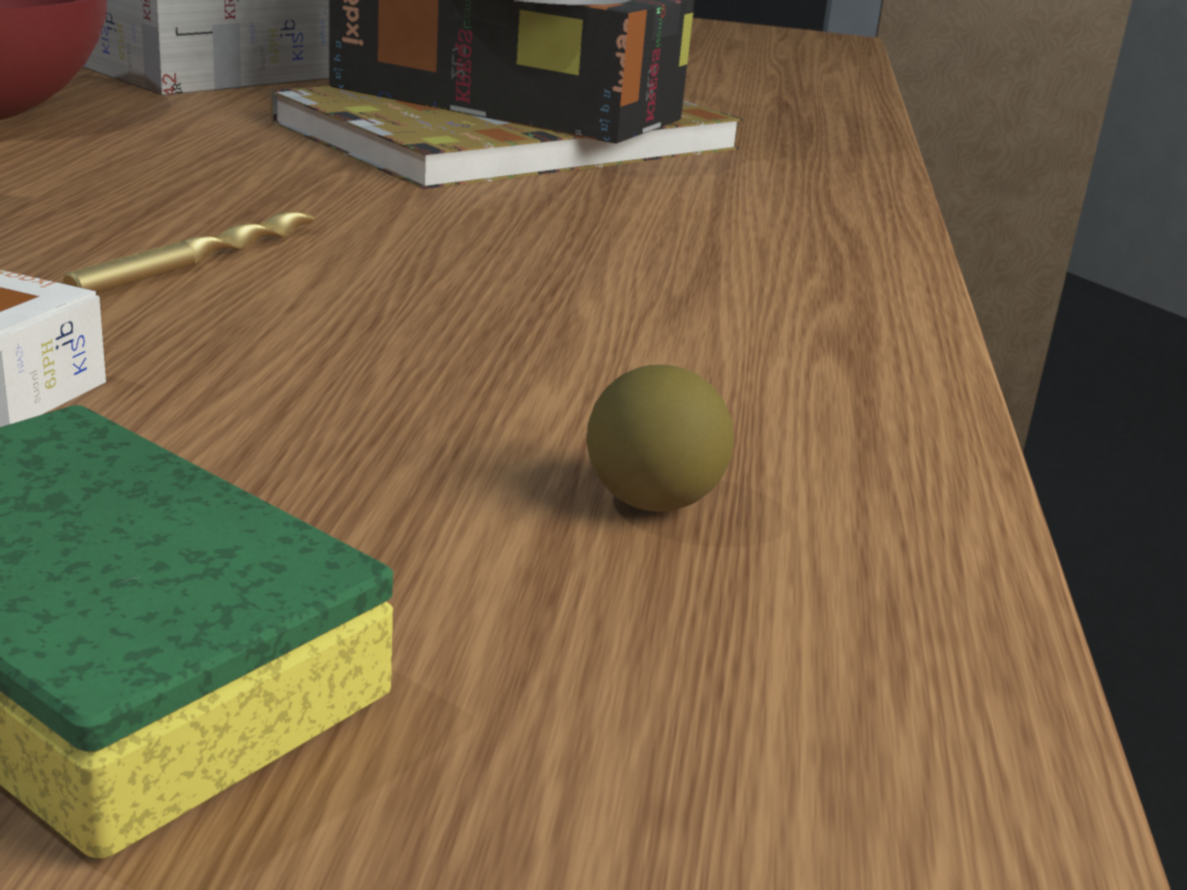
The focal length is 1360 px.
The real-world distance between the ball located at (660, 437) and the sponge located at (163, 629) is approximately 116 millimetres.
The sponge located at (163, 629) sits 200 millimetres from the camera.
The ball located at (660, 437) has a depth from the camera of 282 millimetres.
